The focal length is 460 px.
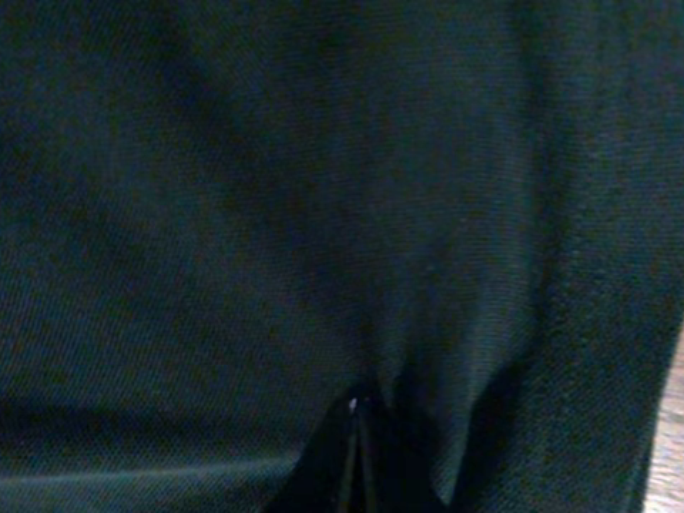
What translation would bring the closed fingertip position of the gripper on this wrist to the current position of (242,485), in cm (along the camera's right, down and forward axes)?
(-2.4, 1.6, 0.7)

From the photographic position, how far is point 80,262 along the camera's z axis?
3.78 inches

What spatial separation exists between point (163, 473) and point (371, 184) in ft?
0.251

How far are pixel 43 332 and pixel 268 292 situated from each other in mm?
48

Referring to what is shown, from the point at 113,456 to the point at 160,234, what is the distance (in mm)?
49

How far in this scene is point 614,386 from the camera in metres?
0.091

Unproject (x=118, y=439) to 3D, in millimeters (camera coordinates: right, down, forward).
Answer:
(-47, 39, 100)

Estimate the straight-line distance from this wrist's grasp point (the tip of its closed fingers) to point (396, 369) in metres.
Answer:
0.014

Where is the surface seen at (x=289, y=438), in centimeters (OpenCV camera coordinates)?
(-1.1, 3.8, 9.8)

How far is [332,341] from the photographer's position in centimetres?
9.5

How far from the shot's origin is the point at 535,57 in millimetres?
83

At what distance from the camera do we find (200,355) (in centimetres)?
9.7

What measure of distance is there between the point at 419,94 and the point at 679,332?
0.070 meters

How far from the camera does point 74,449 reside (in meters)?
0.101

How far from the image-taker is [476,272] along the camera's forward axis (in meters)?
0.091

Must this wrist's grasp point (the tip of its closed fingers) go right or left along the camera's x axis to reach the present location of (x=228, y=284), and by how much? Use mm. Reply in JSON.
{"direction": "left", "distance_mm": 26}

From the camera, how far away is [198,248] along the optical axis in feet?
0.310

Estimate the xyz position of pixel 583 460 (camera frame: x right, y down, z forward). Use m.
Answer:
(0.049, 0.042, 0.092)

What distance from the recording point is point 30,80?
0.090m

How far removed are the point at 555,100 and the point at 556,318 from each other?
0.042 m

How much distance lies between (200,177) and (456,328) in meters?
0.059
